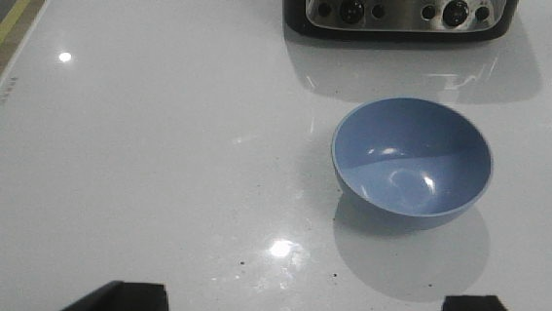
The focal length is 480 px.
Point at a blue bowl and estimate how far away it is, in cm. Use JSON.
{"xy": [414, 165], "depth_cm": 45.9}
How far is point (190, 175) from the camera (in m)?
0.455
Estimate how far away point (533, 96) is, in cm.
53.1
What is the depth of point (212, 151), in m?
0.474
